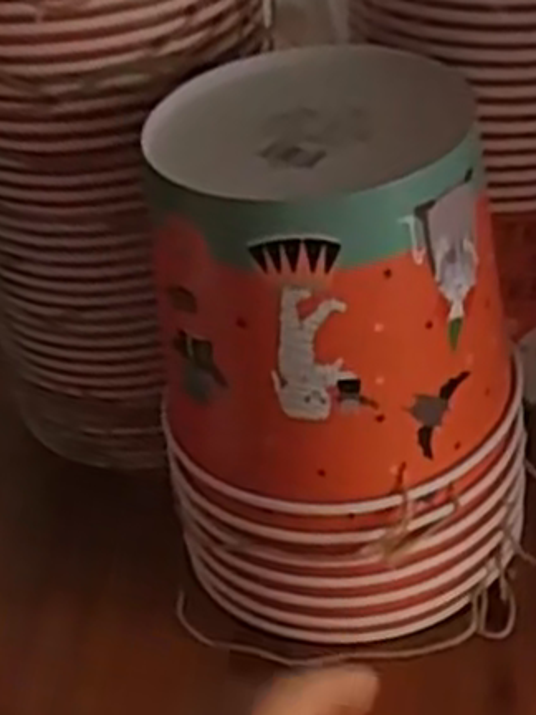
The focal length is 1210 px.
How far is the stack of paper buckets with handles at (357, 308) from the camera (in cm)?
51.9
